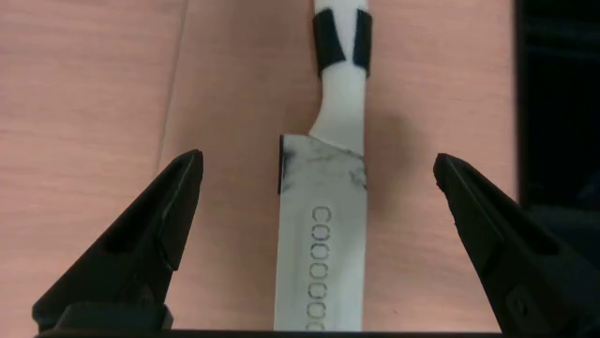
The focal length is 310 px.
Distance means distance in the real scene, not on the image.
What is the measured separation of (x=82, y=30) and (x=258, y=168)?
14.1 centimetres

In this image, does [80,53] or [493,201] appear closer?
[493,201]

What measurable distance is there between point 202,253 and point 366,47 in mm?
147

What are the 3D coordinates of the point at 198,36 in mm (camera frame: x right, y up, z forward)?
(-63, 83, 192)

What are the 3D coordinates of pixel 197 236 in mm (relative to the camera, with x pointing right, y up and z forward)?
(-55, -37, 166)

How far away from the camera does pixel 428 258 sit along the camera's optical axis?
170 millimetres

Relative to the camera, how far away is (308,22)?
0.198 m

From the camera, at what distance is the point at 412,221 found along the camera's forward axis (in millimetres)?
173

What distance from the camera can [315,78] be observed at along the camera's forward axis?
18.9 cm

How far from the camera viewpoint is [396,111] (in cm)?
18.7

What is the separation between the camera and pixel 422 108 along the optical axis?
0.188m

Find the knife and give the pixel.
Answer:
(323, 235)

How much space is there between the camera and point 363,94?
17.6 cm

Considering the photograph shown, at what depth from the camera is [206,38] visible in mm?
192

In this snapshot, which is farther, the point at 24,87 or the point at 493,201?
the point at 24,87

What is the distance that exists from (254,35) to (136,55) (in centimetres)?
7.4
